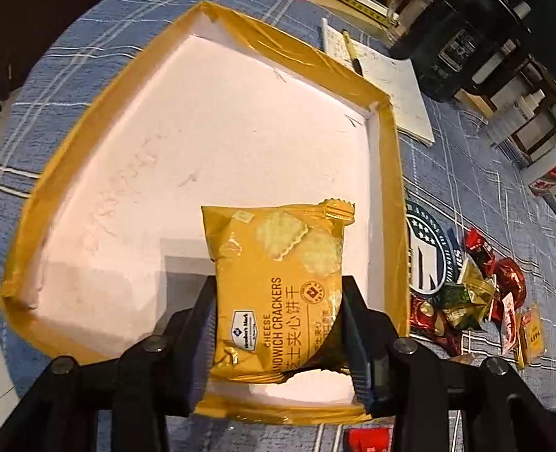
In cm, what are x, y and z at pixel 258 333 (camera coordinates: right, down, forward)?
(-0.7, 3.6, 10.3)

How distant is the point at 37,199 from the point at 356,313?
150 mm

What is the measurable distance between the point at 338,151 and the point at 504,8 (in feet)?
1.332

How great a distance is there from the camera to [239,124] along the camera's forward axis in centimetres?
25.3

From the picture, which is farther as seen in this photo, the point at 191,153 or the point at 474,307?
the point at 474,307

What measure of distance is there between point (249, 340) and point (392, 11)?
0.653 m

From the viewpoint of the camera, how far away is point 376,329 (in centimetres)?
9.0

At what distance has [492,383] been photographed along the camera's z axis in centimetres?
6.1

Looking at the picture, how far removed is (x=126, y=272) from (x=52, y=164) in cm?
7.3

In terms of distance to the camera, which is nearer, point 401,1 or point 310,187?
point 310,187

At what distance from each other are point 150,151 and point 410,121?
13.02 inches

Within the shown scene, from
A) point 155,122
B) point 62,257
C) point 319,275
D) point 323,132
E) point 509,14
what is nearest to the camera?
point 319,275

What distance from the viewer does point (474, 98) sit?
69.6 cm

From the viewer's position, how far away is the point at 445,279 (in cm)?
29.0

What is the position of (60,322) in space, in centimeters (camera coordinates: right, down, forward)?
(-11.6, 5.3, 13.7)

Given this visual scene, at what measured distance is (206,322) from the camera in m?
0.094

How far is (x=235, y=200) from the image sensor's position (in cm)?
22.0

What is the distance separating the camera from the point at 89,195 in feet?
0.566

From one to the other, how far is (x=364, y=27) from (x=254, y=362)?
2.046 ft

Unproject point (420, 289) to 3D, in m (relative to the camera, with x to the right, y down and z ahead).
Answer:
(0.130, 0.059, 0.267)

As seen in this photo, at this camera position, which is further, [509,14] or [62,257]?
[509,14]

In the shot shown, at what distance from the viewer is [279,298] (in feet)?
0.354

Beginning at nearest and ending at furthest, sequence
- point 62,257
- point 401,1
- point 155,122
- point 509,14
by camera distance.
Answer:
point 62,257 < point 155,122 < point 509,14 < point 401,1
